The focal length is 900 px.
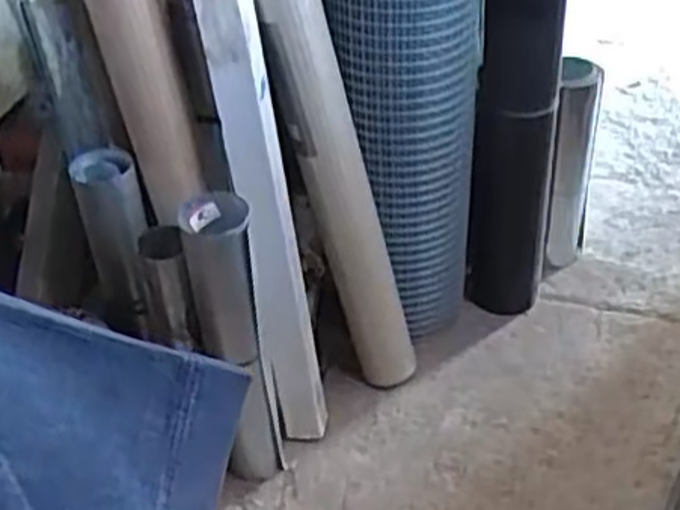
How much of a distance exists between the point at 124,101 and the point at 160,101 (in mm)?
72

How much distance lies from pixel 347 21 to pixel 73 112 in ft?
1.750

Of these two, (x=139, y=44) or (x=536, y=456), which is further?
(x=536, y=456)

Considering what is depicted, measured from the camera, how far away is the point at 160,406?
0.266 m

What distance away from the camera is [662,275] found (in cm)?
230.5

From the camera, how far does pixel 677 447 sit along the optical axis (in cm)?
183.4

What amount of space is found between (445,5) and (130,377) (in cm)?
151.2

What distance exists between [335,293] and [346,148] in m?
0.365

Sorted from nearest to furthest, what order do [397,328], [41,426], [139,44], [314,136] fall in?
1. [41,426]
2. [139,44]
3. [314,136]
4. [397,328]

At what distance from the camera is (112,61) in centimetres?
162.6

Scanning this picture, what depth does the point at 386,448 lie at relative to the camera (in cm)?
185.7

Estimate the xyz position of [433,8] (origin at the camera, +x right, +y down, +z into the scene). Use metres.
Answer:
(0.173, -0.453, 1.659)

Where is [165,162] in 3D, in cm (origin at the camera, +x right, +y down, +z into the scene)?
(-30.3, -16.2, 162.3)

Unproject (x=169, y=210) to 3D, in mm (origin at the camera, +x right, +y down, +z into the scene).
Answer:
(-294, -77, 1616)

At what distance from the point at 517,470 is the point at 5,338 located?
168.2 cm

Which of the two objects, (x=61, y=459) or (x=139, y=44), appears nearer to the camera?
(x=61, y=459)

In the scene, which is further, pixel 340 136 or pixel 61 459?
pixel 340 136

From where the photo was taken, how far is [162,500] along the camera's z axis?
0.263 m

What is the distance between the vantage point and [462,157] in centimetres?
205.4

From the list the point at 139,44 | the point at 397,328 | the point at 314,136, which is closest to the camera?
the point at 139,44

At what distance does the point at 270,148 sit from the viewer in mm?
1642

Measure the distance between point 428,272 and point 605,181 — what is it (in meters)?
0.868

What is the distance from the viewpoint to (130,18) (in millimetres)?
1578
